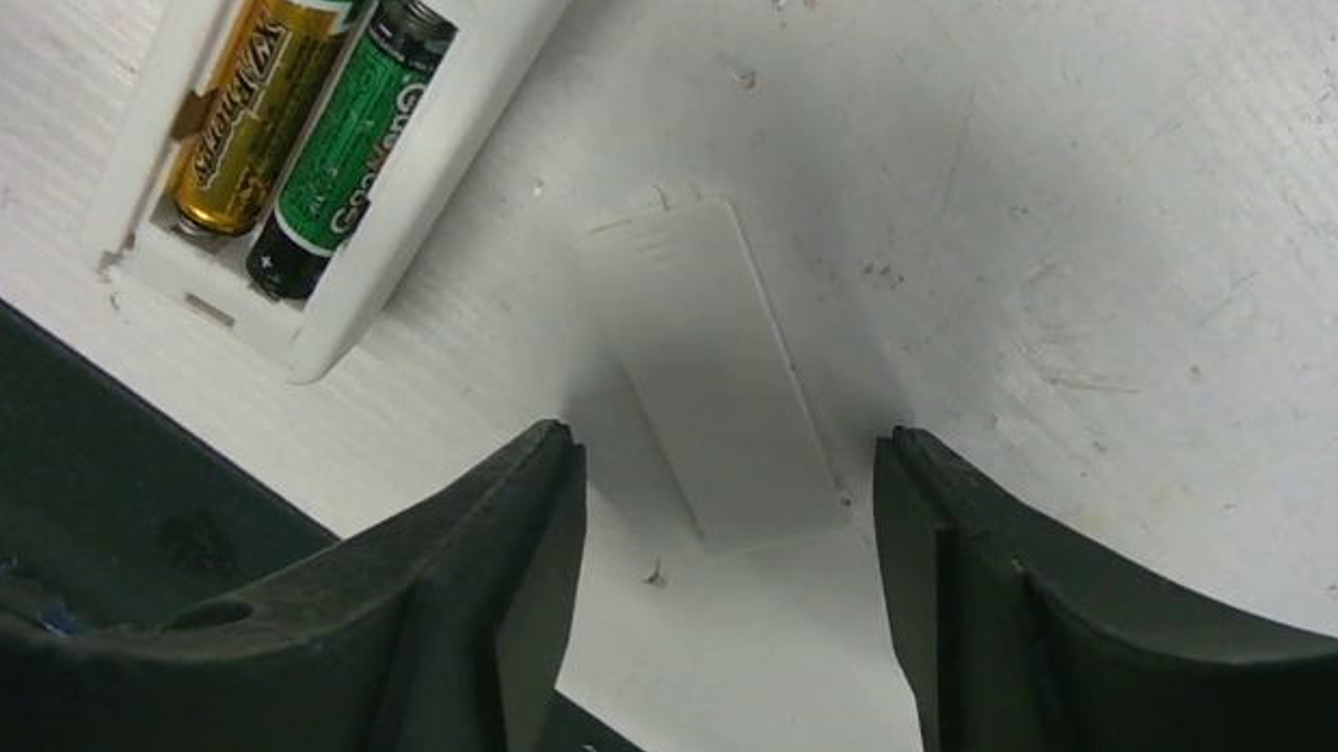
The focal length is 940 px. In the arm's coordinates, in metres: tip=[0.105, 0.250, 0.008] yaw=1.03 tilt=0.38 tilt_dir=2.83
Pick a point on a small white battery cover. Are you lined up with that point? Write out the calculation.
Small white battery cover: at (712, 370)
Spot straight below the gripper: (728, 431)
Gap right in the picture ≈ -0.002 m
Gap up in the picture ≈ 0.011 m
Picture right, in the arm's axes = (cos(yaw), sin(yaw)) = (cos(1.03), sin(1.03)) = (0.515, 0.857)
Picture up, in the arm's axes = (-sin(yaw), cos(yaw)) = (-0.857, 0.515)
Move = gap right · picture right + gap up · picture up = -0.002 · (0.515, 0.857) + 0.011 · (-0.857, 0.515) = (-0.010, 0.004) m
Goal = tip + move = (0.105, 0.250) + (-0.010, 0.004) = (0.095, 0.254) m
Length of the move = √((-0.010)² + 0.004²) = 0.011 m
Lined up (within 0.02 m)? 0.011 < 0.02, so yes
